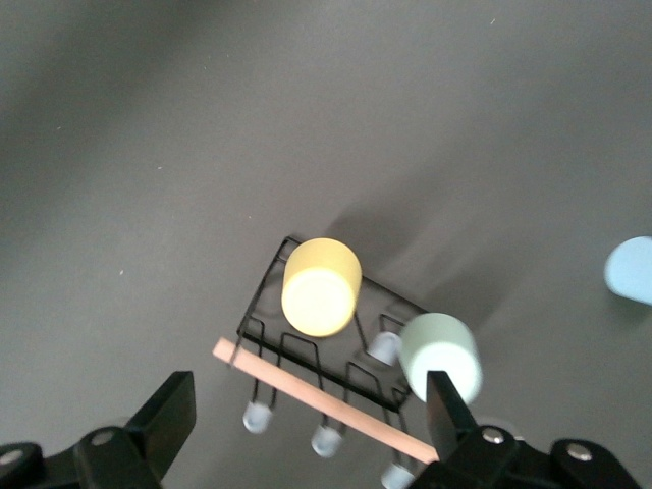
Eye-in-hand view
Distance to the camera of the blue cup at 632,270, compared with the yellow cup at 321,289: farther.
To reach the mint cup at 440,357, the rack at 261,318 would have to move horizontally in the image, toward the right.
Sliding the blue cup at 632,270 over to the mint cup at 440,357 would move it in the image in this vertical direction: down.
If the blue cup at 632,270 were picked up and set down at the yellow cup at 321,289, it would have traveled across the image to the left.
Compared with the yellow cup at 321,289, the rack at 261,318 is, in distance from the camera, farther.
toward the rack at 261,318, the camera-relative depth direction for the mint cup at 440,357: farther
